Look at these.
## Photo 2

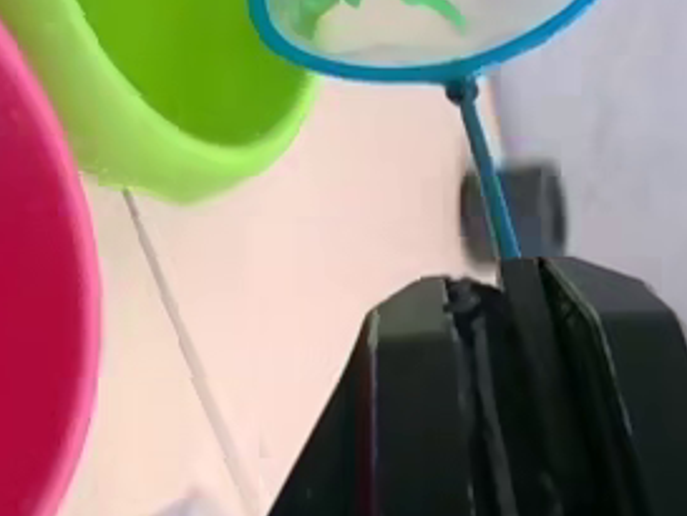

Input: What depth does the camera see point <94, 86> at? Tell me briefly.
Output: That's 184 millimetres.
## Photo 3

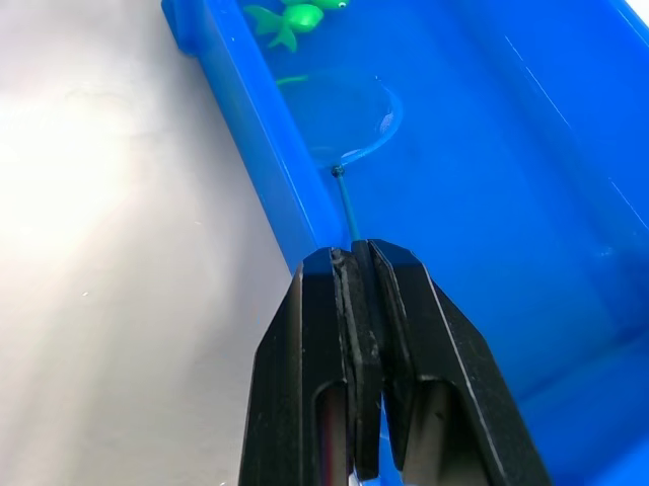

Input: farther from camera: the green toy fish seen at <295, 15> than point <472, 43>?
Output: nope
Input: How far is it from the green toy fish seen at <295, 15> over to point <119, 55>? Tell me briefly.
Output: Straight line: 95 millimetres.
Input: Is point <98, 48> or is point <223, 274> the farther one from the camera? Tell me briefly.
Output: The more distant is point <98, 48>.
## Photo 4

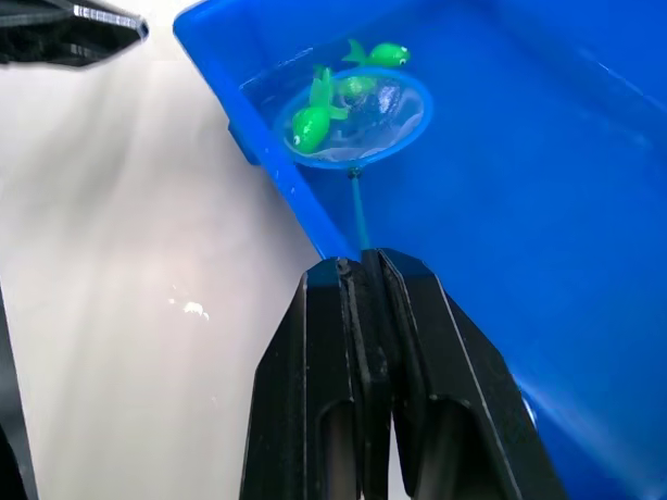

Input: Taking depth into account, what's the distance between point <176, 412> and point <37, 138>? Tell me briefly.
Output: Approximately 241 millimetres.
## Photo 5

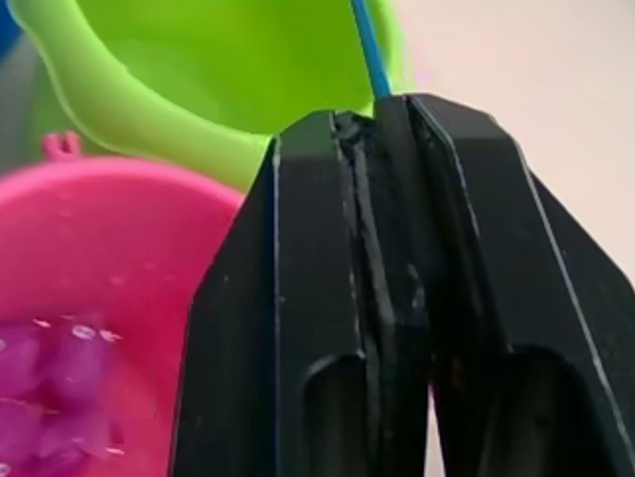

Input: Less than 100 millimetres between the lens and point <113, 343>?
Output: nope
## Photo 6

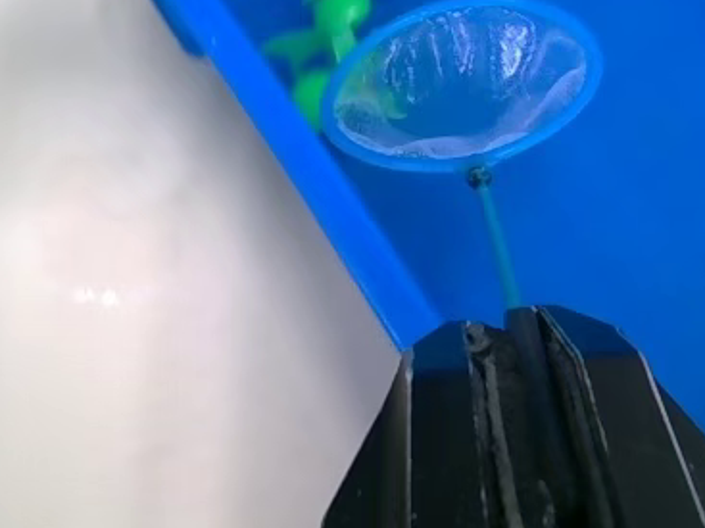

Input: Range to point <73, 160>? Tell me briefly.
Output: That's 281 millimetres.
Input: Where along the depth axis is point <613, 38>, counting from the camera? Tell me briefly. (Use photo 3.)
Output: Its depth is about 193 millimetres.
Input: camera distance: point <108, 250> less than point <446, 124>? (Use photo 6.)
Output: nope
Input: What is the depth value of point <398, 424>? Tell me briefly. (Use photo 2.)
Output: The camera is 66 millimetres from point <398, 424>.
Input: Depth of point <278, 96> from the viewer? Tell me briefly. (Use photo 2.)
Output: Roughly 244 millimetres.
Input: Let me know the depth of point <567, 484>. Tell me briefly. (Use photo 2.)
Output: Roughly 64 millimetres from the viewpoint.
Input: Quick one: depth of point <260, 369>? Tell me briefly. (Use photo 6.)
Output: Approximately 226 millimetres.
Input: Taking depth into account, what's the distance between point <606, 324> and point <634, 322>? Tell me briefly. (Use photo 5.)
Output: The distance is about 3 millimetres.
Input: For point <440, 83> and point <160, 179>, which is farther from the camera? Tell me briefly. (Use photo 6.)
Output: My answer is point <160, 179>.
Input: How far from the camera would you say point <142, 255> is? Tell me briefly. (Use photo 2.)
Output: Around 321 millimetres.
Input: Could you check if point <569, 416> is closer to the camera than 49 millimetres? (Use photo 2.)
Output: nope
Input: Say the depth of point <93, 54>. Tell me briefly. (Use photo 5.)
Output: Close to 198 millimetres.
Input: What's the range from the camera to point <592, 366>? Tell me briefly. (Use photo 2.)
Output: 69 millimetres from the camera.
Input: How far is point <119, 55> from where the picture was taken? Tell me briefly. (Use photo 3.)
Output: I'd estimate 207 millimetres.
